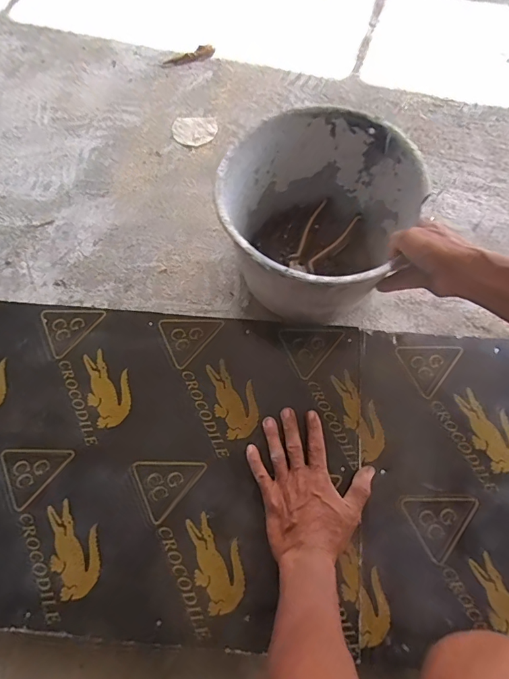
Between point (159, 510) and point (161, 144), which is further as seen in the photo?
point (161, 144)

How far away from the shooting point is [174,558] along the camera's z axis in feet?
1.675

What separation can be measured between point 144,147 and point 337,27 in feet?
1.980

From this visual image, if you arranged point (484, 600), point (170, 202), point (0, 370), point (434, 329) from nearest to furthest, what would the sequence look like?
point (484, 600)
point (0, 370)
point (434, 329)
point (170, 202)

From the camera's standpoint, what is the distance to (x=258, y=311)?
0.690 m

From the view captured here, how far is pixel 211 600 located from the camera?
0.490 metres

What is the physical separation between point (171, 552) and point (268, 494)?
0.133 metres

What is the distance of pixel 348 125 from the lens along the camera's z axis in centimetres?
60.5

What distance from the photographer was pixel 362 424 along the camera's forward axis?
0.563m

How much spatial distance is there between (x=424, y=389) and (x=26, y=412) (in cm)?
53.4

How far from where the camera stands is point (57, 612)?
48.5 cm

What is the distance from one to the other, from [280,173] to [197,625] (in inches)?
24.19

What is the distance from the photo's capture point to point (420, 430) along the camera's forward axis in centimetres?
56.1

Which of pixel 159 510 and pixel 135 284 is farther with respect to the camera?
pixel 135 284

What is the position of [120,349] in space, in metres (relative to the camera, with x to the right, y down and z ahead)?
(-0.186, 0.014, 0.598)

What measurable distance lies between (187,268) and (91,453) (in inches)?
13.06

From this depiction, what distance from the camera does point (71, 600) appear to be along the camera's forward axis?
48.9cm

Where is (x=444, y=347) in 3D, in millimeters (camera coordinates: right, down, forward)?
(264, 11, 599)

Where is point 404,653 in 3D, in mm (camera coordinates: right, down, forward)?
(166, 348, 476)

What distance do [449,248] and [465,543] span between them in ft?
1.143

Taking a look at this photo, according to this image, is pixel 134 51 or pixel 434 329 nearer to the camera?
pixel 434 329

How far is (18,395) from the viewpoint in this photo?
1.898ft

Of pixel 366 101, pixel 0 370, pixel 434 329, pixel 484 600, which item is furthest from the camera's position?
pixel 366 101
